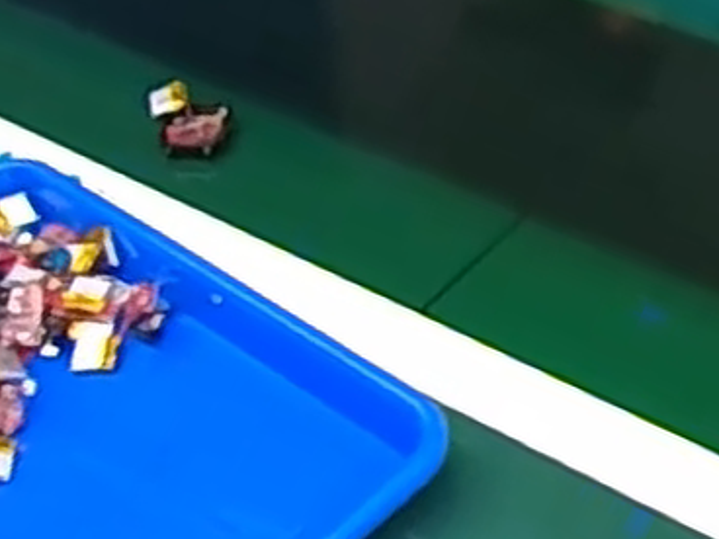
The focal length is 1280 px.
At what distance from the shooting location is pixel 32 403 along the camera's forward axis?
0.611m

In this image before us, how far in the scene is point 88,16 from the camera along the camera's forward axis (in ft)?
4.645

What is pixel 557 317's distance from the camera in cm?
61.3

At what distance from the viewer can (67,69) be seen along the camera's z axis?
142.0 cm

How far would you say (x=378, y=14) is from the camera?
1817 millimetres

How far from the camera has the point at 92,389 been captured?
0.622 metres

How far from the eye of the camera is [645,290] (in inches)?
23.22

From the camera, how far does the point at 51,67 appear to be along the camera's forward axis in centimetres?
140.4
